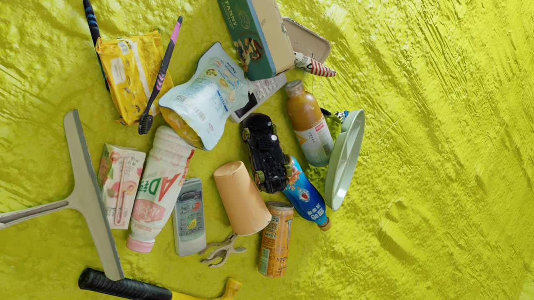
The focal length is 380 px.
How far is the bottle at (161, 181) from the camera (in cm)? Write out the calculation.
Edge pixels: (174, 131), (134, 251)
Real span across the view ≈ 20.0 cm
Apparent span = √((174 − 134)² + (251 − 131)²) = 126 px
Distance = focal length × real span ÷ apparent span = 380 × 20.0 ÷ 126 = 60.3 cm
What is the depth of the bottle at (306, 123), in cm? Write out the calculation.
Edge pixels: (293, 80), (324, 166)
Real span across the view ≈ 18.8 cm
Apparent span = √((324 − 293)² + (166 − 80)²) = 91 px
Distance = focal length × real span ÷ apparent span = 380 × 18.8 ÷ 91 = 78.5 cm
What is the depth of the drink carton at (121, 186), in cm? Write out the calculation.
Edge pixels: (132, 148), (111, 229)
Real span across the view ≈ 12.5 cm
Apparent span = √((132 − 111)² + (229 − 148)²) = 84 px
Distance = focal length × real span ÷ apparent span = 380 × 12.5 ÷ 84 = 56.5 cm
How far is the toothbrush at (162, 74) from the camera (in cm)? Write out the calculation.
Edge pixels: (178, 17), (143, 134)
Real span across the view ≈ 18.0 cm
Apparent span = √((178 − 143)² + (134 − 17)²) = 122 px
Distance = focal length × real span ÷ apparent span = 380 × 18.0 ÷ 122 = 56.1 cm
